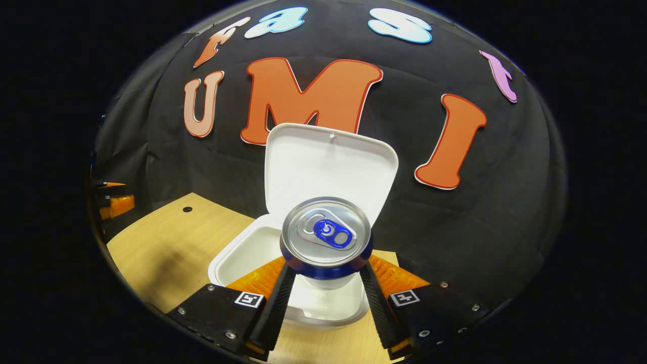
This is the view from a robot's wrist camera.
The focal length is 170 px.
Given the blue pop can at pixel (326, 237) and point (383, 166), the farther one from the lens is point (383, 166).
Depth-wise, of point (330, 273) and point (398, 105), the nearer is point (330, 273).
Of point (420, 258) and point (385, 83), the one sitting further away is point (420, 258).
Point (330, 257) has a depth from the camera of 79 millimeters.
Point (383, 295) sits 69 millimeters from the camera.
